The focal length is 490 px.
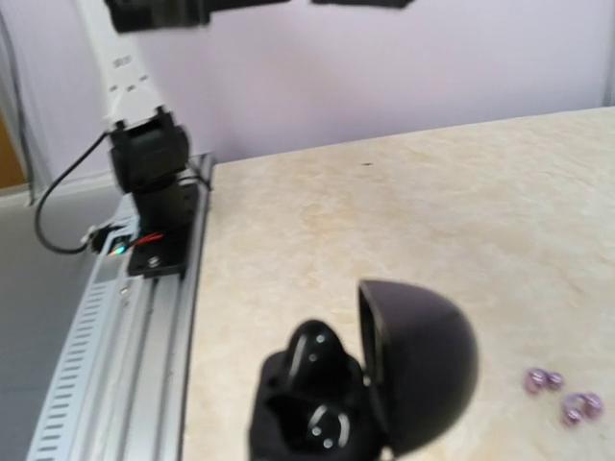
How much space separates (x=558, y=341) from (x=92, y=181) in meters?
0.702

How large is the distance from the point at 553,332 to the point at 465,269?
0.111 meters

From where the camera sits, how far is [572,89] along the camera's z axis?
2.631ft

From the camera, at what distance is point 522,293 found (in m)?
0.428

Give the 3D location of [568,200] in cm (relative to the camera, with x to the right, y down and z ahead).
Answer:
(31.7, -3.6, 54.2)

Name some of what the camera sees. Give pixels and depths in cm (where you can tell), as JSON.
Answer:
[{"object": "silvery earbuds", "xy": [573, 417], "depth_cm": 31.3}, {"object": "case", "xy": [423, 374]}, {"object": "black earbud", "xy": [312, 348]}]

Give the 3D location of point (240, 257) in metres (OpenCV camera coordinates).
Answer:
(-0.068, 0.030, 0.538)

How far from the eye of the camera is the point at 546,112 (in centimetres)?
82.1

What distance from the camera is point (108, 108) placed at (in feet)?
1.572

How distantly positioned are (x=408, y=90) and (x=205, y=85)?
328 millimetres

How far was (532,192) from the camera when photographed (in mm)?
567

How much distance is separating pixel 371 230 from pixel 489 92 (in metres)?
0.417

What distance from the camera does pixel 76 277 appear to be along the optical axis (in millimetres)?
548

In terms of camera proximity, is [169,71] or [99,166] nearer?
[169,71]

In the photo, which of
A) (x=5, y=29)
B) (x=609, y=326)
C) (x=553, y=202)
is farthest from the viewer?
(x=5, y=29)

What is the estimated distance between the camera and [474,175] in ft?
2.036

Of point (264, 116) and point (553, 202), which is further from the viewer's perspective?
point (264, 116)

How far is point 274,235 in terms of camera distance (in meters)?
0.564
